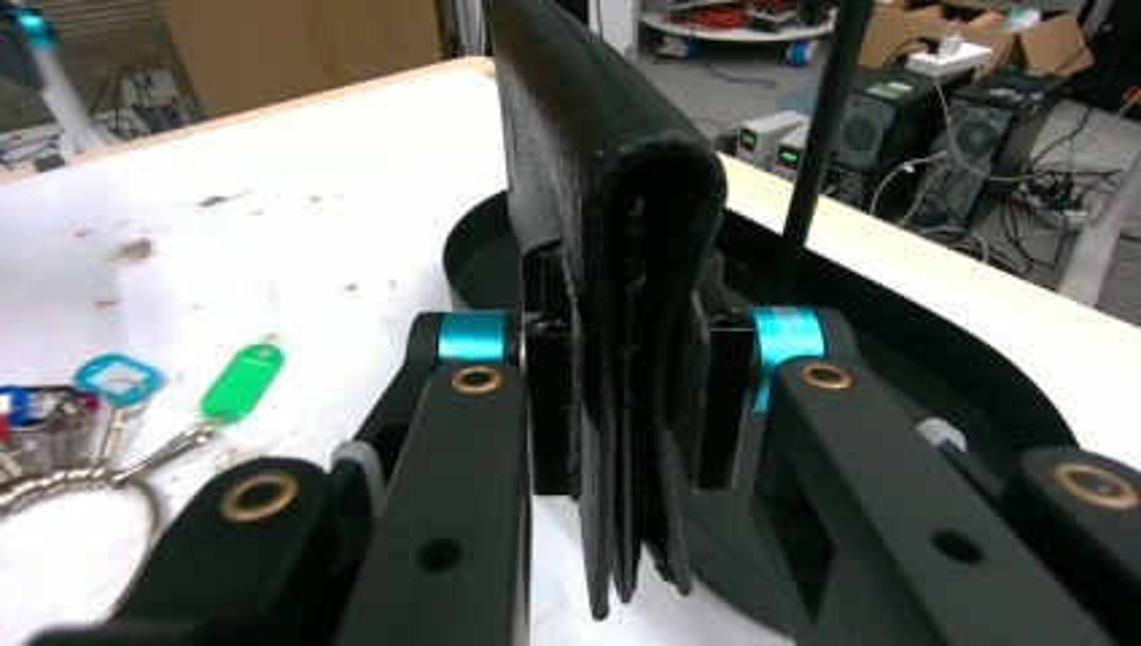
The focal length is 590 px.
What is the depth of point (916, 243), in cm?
37.8
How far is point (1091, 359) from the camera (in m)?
0.27
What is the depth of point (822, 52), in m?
2.96
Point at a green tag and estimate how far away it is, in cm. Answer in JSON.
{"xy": [240, 386], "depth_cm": 26.6}
